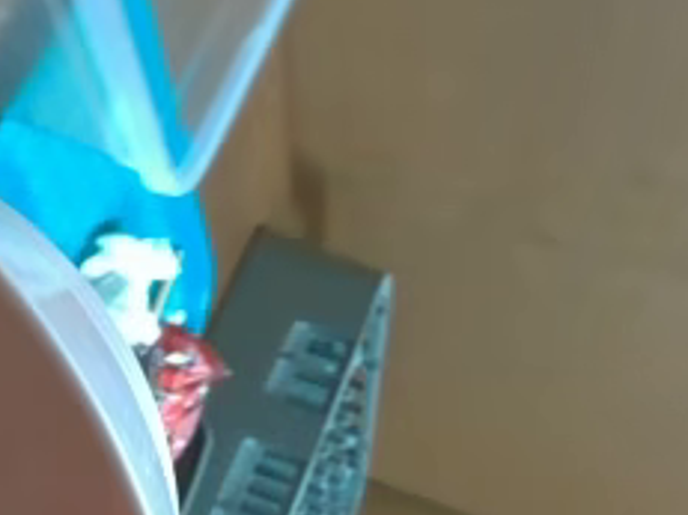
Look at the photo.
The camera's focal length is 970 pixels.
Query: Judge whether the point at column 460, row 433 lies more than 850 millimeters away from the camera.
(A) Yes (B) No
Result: A
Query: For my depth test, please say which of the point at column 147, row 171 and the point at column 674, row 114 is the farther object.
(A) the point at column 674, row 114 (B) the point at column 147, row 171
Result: A
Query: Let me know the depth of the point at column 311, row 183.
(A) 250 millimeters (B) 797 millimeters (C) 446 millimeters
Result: B
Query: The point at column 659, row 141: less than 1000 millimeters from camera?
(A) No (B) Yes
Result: B
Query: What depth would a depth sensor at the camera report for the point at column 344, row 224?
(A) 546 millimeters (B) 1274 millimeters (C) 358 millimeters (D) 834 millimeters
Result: D
